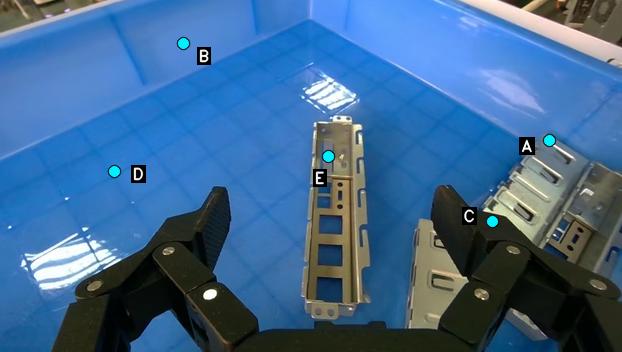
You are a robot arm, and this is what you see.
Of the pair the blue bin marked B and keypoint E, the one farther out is the blue bin marked B.
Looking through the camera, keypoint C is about 0.122 m away.
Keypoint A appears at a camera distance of 0.231 m.
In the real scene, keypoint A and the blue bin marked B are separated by 0.299 m, point to point.
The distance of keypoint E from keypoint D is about 0.153 m.
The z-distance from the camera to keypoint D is 0.226 m.
